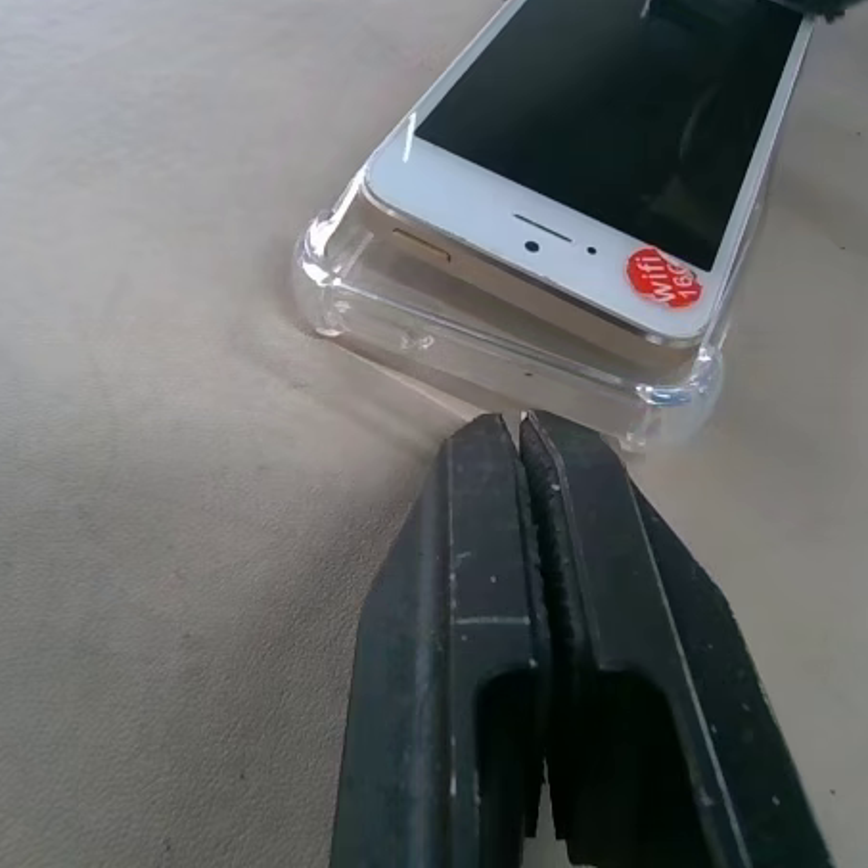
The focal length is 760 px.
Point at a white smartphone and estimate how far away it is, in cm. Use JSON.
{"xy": [581, 167], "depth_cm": 12.3}
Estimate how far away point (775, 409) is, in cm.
12.2
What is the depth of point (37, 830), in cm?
7.3
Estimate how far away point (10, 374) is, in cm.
9.9
